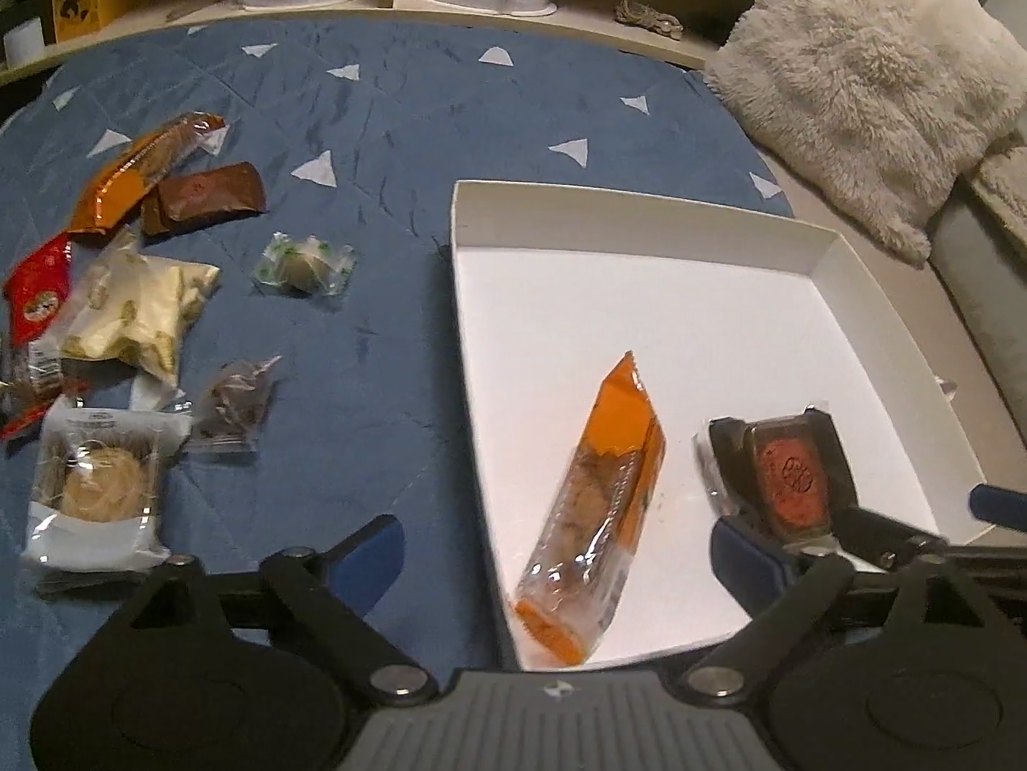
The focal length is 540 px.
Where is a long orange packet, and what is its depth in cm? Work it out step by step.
Location: (601, 507)
Edges: (556, 492), (641, 528)
Apparent span = sqrt((641 - 556)^2 + (528 - 492)^2) = 92 px
Physical span: about 3.9 cm
Depth = focal length * physical span / apparent span = 540 * 3.9 / 92 = 22.9 cm
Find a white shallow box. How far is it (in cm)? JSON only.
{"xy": [875, 298], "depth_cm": 36.3}
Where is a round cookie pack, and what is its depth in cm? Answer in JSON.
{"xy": [99, 491], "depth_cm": 16.5}
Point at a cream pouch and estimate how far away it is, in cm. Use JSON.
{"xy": [134, 312], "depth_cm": 21.0}
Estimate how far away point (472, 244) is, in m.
0.33
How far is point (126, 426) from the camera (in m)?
0.18
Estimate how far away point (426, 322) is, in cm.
29.6
